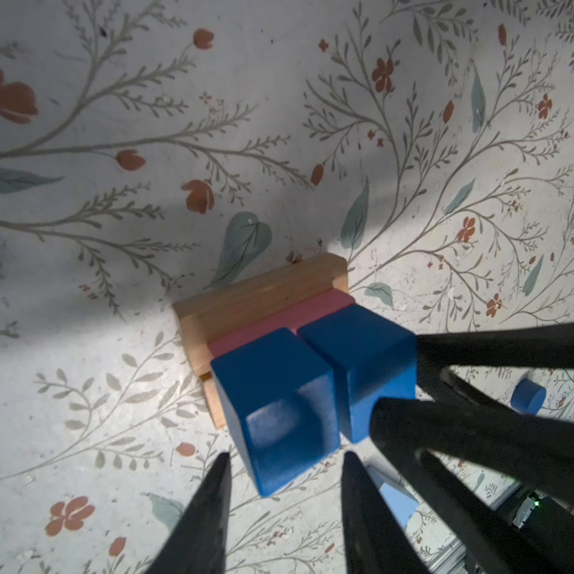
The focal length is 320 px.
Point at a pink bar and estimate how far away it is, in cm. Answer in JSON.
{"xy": [315, 307], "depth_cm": 13.0}
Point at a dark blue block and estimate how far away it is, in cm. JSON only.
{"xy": [273, 379], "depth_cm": 9.4}
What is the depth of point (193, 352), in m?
0.120
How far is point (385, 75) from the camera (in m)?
0.144
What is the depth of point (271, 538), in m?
0.194
